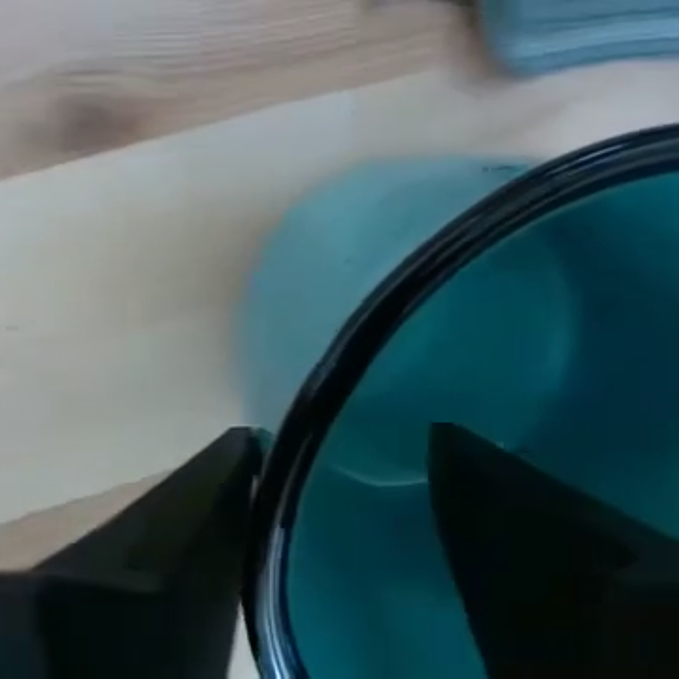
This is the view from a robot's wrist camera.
Check the distance from my fingertips to the grey-blue cloth located at (x=547, y=34). Use m. Digits only.
=> 0.117
Work out how far left or right the teal-blue mug located at (x=606, y=304) is from the claw. Use m. Digits only. Positive means right.
=> +0.071
Seen from my wrist camera, is the teal-blue mug located at (x=606, y=304) above or below my line, and how far in m? Digits only. Positive means up.
=> +0.013
